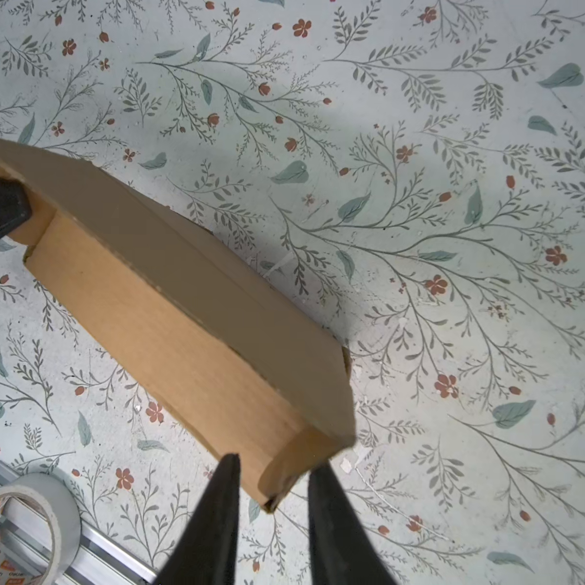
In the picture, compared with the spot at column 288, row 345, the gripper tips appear lower.
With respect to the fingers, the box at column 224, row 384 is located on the left.
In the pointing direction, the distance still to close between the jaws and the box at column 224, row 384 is 0.039 meters.
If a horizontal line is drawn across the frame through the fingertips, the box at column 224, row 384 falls above it.
